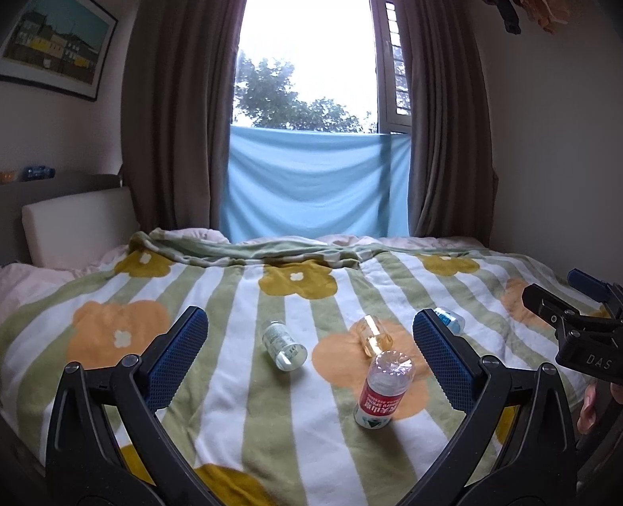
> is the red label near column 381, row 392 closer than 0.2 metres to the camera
nope
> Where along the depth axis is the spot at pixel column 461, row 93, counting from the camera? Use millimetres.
996 millimetres
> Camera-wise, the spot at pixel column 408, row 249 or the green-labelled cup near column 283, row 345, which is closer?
the green-labelled cup near column 283, row 345
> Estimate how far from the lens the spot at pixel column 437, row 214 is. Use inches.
52.7 inches
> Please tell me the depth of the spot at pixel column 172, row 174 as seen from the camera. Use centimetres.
100.9 centimetres
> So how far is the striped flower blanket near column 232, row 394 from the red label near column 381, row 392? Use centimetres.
25.9 centimetres
